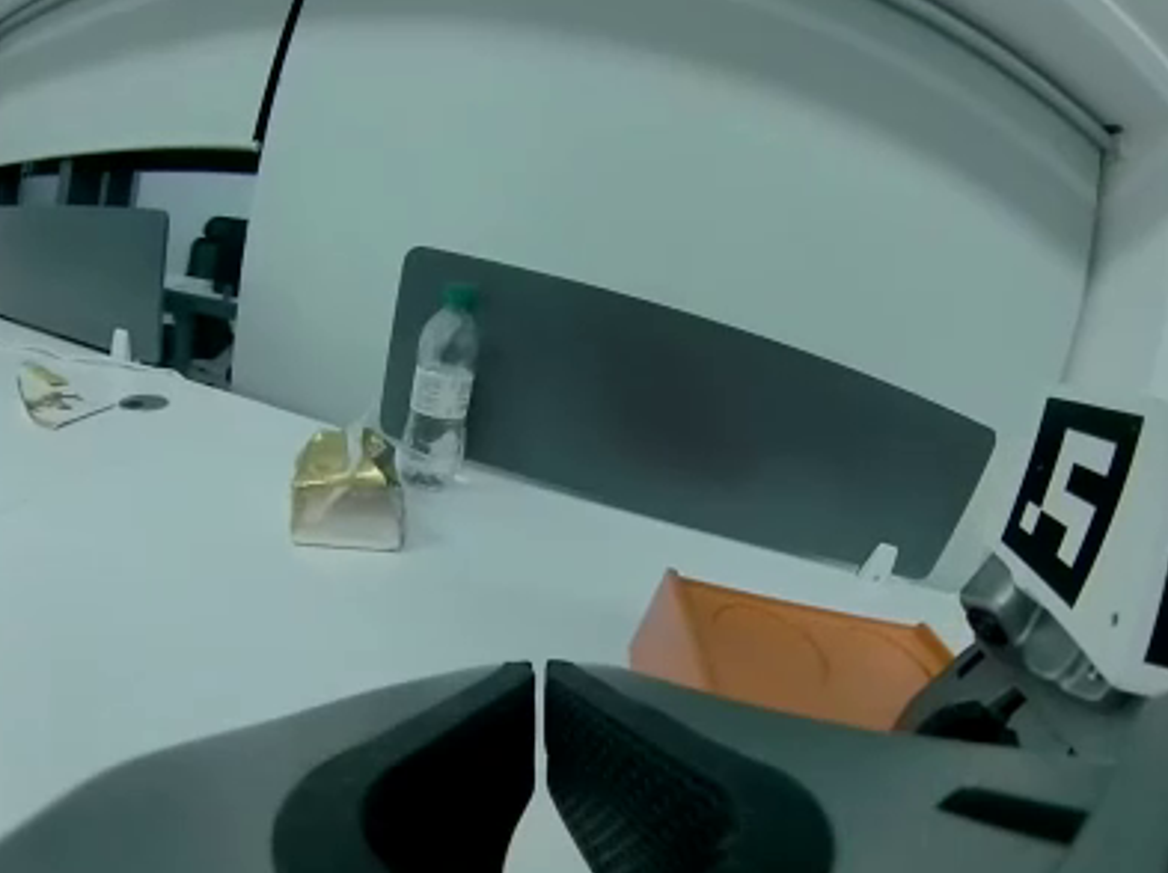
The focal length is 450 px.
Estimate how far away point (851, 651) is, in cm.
26.3
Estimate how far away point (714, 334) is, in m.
0.47
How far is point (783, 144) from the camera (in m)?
0.61
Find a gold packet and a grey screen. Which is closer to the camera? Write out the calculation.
Gold packet: pixel (352, 494), depth: about 34.4 cm
Grey screen: pixel (738, 417), depth: about 49.1 cm
Comparison: 34.4 < 49.1
Closer to the camera: gold packet
